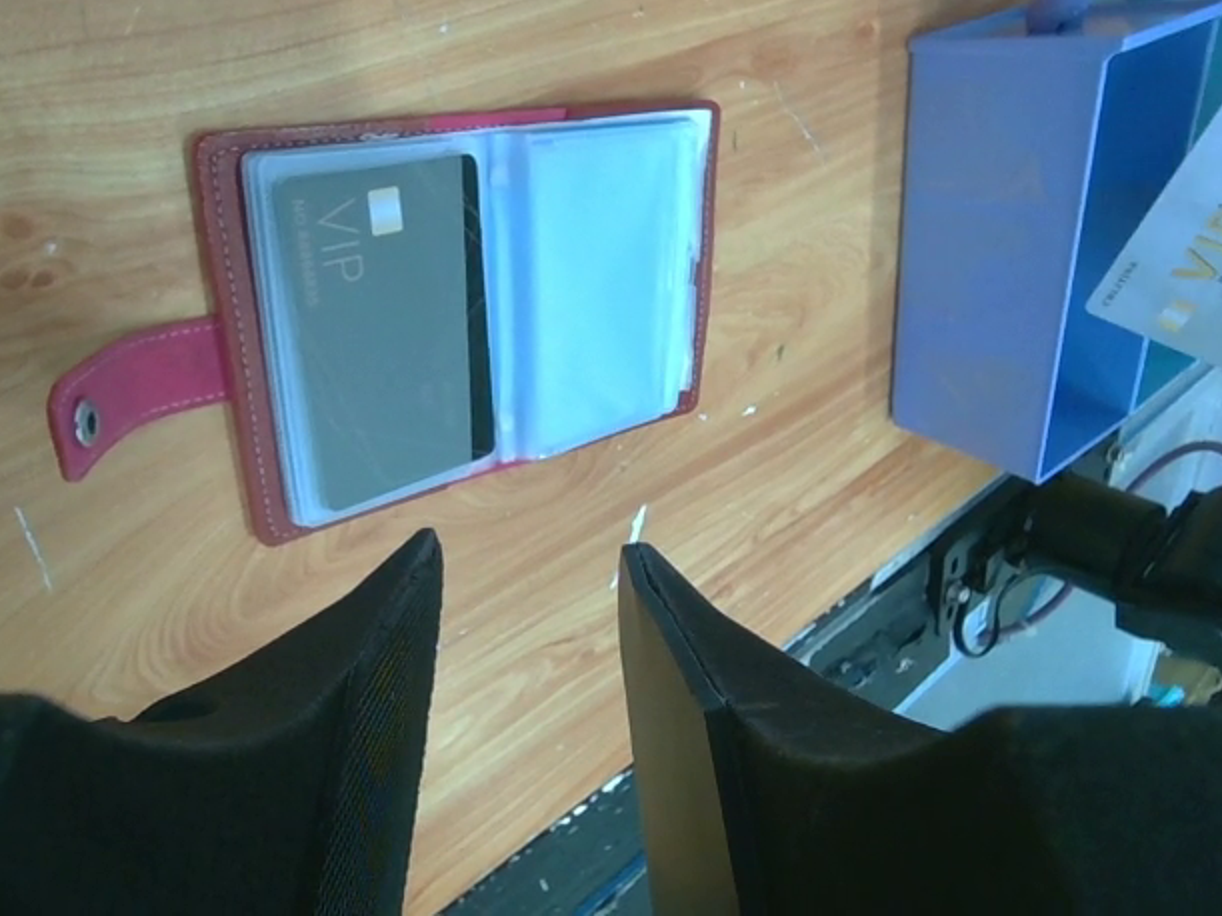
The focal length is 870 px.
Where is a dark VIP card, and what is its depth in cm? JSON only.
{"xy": [381, 245], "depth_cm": 21.1}
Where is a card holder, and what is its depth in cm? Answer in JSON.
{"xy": [459, 257], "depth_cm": 22.5}
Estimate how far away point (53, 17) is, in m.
0.165
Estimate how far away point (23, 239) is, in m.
0.175
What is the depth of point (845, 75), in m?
0.304
